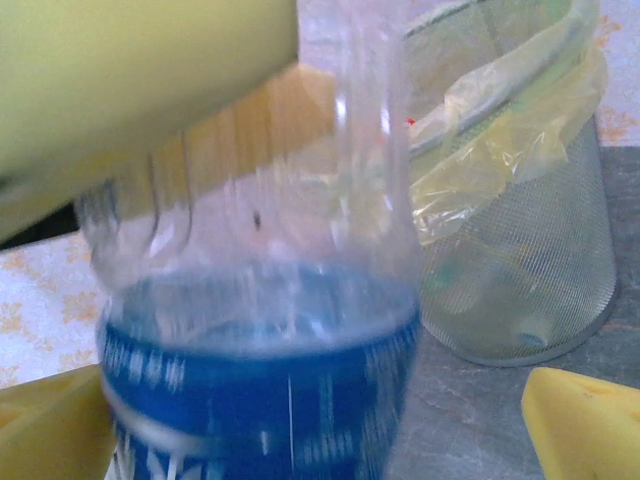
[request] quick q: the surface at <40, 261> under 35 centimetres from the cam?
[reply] No.
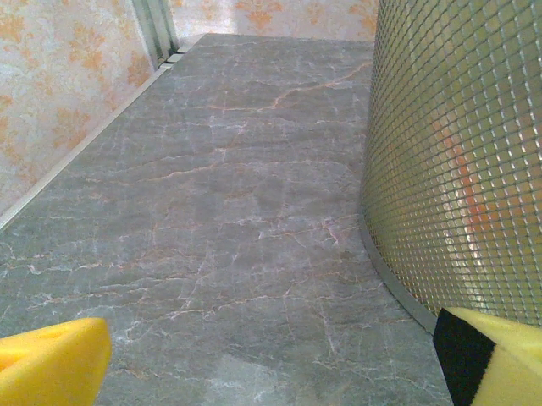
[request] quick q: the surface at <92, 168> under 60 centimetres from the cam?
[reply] Yes.
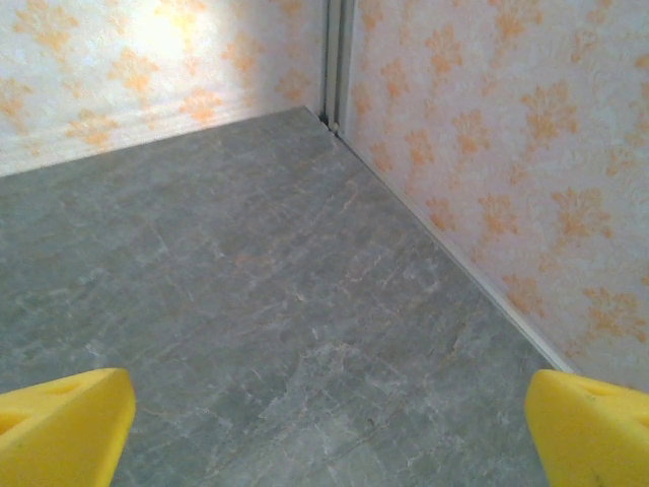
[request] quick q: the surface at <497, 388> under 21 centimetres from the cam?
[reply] No.
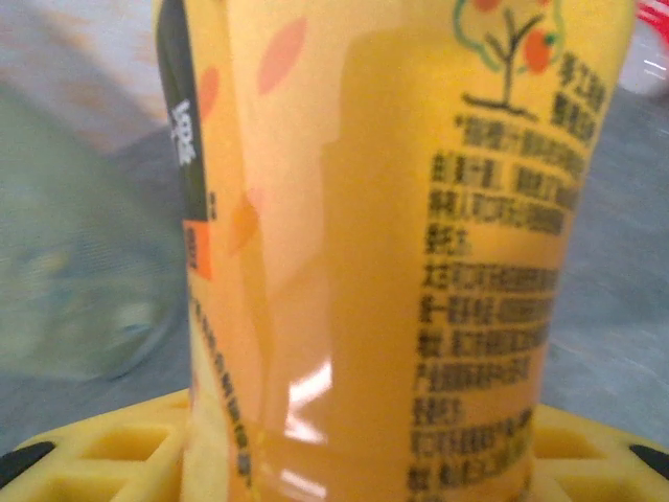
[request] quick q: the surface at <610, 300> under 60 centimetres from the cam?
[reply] Yes.
